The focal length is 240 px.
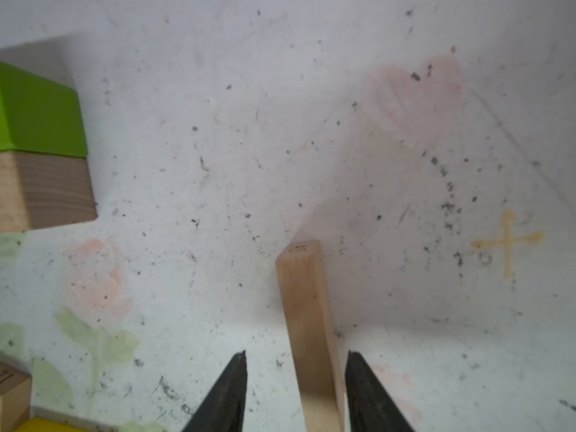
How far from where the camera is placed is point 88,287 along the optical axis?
0.446 ft

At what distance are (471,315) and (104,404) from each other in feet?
0.675

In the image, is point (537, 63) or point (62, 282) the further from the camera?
point (62, 282)

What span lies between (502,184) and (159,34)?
15.7 centimetres

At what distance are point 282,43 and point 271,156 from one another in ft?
0.140

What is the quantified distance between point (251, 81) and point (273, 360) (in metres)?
0.124

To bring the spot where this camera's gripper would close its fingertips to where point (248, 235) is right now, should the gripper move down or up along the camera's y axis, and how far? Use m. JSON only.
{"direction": "up", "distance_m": 0.045}

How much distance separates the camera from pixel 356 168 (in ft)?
0.341

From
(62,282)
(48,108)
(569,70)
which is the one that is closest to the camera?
(569,70)

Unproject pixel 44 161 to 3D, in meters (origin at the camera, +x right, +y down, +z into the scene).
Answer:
(-0.102, -0.021, 0.107)

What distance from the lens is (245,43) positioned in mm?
106

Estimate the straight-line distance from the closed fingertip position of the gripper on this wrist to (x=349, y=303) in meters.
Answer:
0.036

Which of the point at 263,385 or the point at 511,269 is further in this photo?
the point at 263,385

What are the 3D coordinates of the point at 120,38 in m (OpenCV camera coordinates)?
(-0.075, -0.074, 0.116)

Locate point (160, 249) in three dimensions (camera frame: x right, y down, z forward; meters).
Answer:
(-0.065, 0.016, 0.125)

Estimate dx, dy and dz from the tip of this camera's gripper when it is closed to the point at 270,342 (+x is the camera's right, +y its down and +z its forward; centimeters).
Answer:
(-1.1, 0.5, 2.9)

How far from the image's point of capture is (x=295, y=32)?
0.336 feet

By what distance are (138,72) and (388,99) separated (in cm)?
11.2

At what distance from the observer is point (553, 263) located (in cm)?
9.4

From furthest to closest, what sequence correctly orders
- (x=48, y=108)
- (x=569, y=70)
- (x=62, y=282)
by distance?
(x=62, y=282) → (x=48, y=108) → (x=569, y=70)

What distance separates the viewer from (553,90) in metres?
0.088

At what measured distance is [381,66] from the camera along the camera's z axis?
98 mm

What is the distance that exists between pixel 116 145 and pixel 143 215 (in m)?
0.034

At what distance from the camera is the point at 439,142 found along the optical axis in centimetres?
9.7

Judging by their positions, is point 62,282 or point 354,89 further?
point 62,282

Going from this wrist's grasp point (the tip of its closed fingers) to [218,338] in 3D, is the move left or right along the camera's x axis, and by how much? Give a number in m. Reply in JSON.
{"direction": "left", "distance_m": 0.039}

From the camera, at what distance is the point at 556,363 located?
9.7 centimetres
